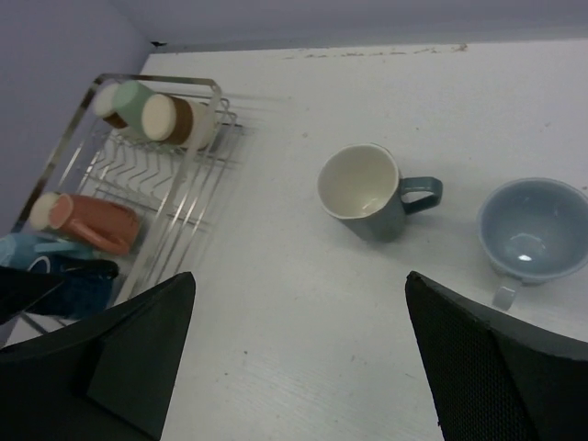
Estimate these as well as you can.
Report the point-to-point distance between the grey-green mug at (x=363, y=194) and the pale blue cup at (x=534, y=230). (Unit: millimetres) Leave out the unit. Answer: 163
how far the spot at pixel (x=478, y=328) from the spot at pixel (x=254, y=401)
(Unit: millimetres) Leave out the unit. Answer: 409
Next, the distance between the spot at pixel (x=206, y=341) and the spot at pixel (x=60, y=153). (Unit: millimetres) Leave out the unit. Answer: 428
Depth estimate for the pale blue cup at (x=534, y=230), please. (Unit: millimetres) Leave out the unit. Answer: 334
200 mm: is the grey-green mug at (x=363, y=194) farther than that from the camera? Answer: yes
